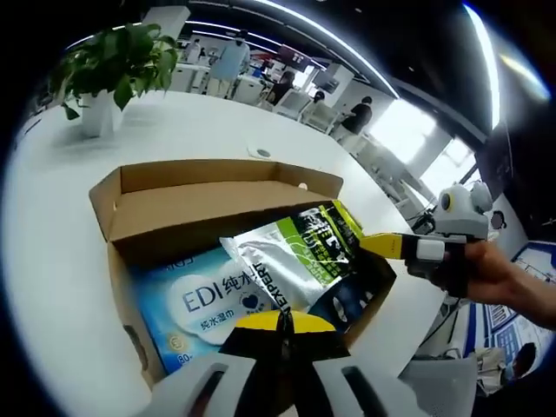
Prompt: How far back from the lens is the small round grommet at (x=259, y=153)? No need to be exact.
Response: 46 centimeters

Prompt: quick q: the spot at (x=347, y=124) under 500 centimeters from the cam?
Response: yes

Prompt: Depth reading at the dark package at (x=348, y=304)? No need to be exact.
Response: 17 centimeters

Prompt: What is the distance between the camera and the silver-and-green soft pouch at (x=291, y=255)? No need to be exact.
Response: 15 centimeters

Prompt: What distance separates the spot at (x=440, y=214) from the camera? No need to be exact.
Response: 18 centimeters

